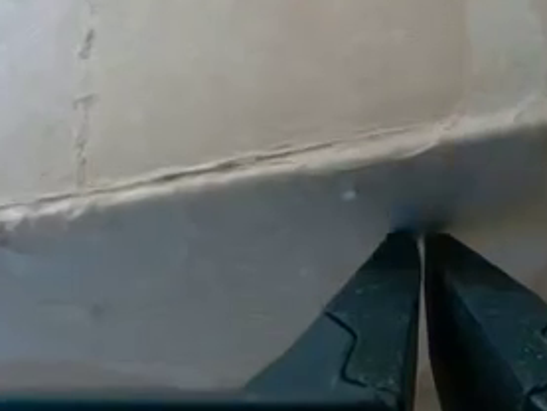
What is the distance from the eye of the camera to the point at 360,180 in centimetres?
9.7

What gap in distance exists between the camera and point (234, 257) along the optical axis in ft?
0.373

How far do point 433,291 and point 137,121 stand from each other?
0.055m

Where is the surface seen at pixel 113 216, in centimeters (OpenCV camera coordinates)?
(-2.5, 0.1, 10.6)

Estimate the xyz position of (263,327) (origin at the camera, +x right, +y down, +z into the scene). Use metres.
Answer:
(-0.001, 0.025, 0.135)

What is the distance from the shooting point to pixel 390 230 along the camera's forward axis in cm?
10.6

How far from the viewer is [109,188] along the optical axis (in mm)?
105

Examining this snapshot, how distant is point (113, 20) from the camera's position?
4.58 inches

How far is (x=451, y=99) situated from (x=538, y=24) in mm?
18

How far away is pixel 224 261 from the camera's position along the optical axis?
11.5 centimetres

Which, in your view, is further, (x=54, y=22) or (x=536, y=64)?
(x=54, y=22)

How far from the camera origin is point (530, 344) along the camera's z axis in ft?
0.213

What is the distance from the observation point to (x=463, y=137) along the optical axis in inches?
3.55

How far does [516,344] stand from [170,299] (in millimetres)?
74

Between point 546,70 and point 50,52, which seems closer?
point 546,70

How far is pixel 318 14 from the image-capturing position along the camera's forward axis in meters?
0.103

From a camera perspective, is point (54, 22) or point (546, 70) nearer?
point (546, 70)

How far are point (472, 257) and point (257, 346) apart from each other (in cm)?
6.5

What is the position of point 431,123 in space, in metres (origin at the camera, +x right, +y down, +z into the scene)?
(0.023, -0.012, 0.092)

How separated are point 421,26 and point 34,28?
71 mm

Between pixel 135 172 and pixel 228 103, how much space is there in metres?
0.018
